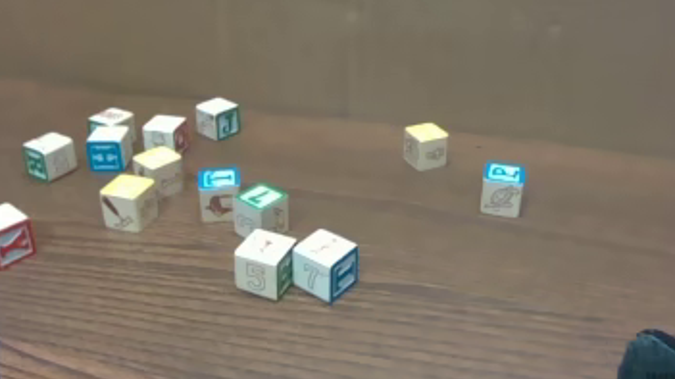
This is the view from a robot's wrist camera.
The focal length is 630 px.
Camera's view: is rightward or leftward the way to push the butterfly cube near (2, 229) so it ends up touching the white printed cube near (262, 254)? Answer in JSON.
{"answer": "rightward"}

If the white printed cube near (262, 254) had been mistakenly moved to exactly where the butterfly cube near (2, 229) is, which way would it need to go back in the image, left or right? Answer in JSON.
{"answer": "right"}

